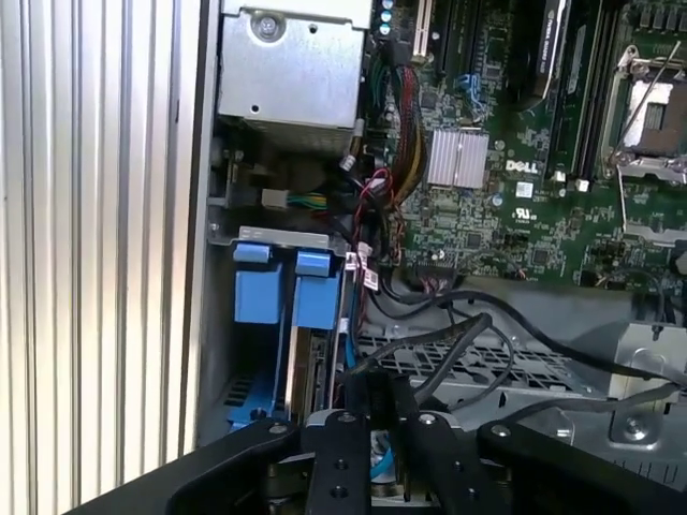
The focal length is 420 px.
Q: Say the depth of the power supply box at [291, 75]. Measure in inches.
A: ~7.3 inches
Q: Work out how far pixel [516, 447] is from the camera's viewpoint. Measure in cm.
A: ~9.2 centimetres
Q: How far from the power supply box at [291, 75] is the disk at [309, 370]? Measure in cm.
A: ~14.5 centimetres
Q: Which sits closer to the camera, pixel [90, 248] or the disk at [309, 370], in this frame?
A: the disk at [309, 370]
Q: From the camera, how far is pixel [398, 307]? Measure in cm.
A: ~36.2 centimetres
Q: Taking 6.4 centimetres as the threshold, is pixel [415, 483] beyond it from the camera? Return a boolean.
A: true
